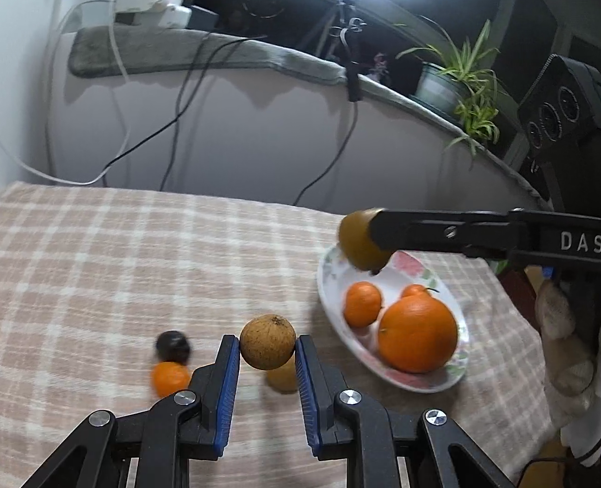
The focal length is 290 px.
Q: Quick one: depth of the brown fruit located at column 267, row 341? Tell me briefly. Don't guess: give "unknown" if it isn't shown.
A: Approximately 11.0 cm.
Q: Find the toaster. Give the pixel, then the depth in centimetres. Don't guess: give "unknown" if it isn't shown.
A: unknown
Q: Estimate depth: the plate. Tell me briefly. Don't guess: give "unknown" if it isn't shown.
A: Estimated at 24.4 cm.
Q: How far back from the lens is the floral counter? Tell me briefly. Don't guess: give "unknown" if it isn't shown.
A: unknown
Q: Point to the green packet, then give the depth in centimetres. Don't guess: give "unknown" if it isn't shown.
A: unknown
